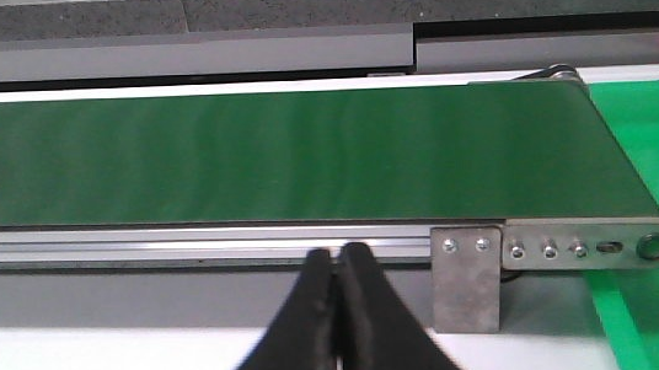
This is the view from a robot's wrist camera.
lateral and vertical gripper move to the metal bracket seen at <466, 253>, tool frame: right: 6.2 centimeters and down: 9.3 centimeters
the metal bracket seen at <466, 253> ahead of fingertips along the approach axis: 16.1 centimeters
